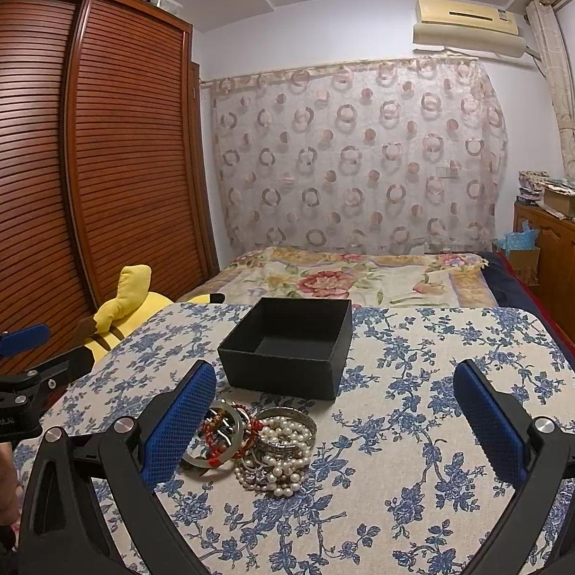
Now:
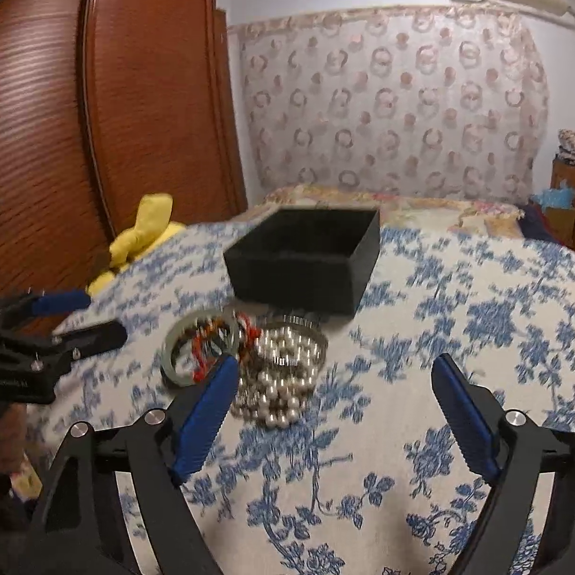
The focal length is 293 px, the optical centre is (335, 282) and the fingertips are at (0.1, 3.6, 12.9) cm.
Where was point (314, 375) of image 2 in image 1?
[308, 454]
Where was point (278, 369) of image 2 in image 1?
[278, 451]
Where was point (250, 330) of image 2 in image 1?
[253, 423]
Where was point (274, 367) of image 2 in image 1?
[275, 450]
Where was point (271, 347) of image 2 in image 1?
[271, 435]
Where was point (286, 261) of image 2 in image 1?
[274, 357]
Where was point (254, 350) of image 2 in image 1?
[258, 438]
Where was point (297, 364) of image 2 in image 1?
[294, 447]
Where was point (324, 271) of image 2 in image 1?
[307, 365]
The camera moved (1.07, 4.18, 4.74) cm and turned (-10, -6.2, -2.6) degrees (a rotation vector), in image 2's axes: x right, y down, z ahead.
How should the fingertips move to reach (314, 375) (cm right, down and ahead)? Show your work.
In image 1: (308, 454)
Lens distortion: too large to triangulate
Estimated depth ~ 19.9 cm
Right of the camera ~ -1.5 cm
Down from the camera ~ 6.6 cm
From the fingertips = (right, down, depth) - fingertips = (-1.5, 6.6, 19.9) - (0.1, 3.6, 12.9) = (-1.6, 3.0, 7.0) cm
Between the fingers? no
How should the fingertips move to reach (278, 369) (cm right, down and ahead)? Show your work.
In image 1: (278, 451)
Lens distortion: too large to triangulate
Estimated depth ~ 18.8 cm
Right of the camera ~ -3.8 cm
Down from the camera ~ 5.9 cm
From the fingertips = (right, down, depth) - fingertips = (-3.8, 5.9, 18.8) - (0.1, 3.6, 12.9) = (-3.9, 2.3, 5.9) cm
Between the fingers? no
